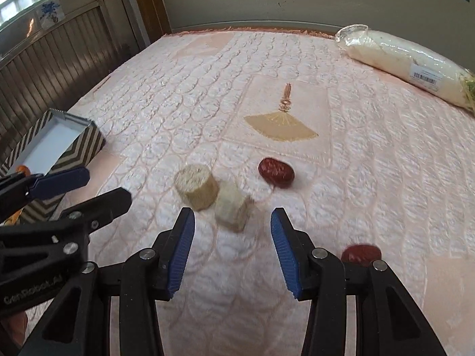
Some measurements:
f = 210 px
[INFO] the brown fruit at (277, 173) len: 3cm.
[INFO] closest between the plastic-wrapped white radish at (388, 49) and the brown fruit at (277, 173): The brown fruit.
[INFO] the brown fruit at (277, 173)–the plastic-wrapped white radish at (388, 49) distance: 27cm.
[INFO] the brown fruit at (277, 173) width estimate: 2cm.
